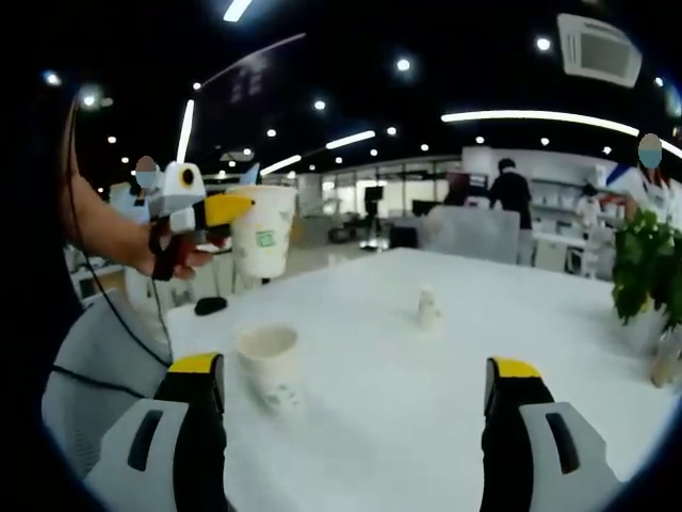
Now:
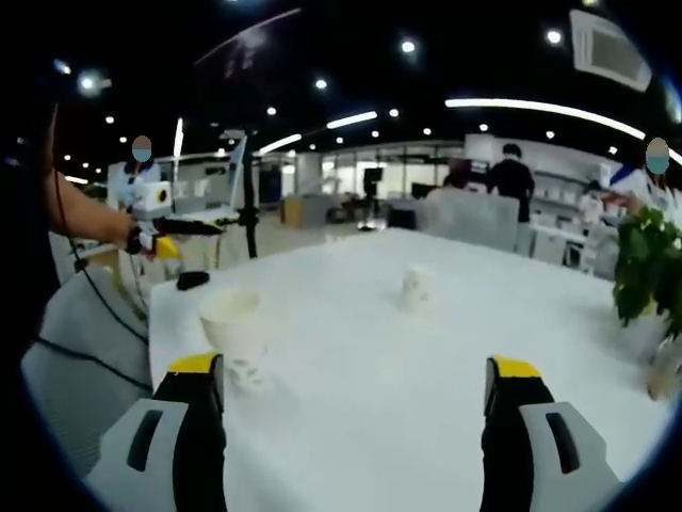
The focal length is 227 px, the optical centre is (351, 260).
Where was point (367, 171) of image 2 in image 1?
[367, 190]
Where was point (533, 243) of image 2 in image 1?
[534, 252]
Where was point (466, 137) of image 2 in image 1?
[463, 150]
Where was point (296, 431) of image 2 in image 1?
[339, 443]
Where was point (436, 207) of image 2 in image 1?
[437, 223]
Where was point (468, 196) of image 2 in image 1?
[469, 212]
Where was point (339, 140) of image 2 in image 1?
[338, 160]
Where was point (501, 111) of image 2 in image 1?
[496, 122]
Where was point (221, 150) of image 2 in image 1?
[221, 173]
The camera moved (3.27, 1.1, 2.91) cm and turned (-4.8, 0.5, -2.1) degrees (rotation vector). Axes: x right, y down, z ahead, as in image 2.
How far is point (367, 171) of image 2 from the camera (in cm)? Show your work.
Same point in image 1: (367, 190)
Lens distortion: small
Corrected for the turn = (367, 190) rotated by (4.8, -0.5, 2.1) degrees = (368, 169)
Shift in y = 169 - 171 = -2 px, too small to triangulate
Depth by eye ≈ 476.7 cm
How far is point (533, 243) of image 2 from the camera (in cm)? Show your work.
Same point in image 1: (534, 252)
Lens distortion: too large to triangulate
Depth by eye ≈ 195.8 cm
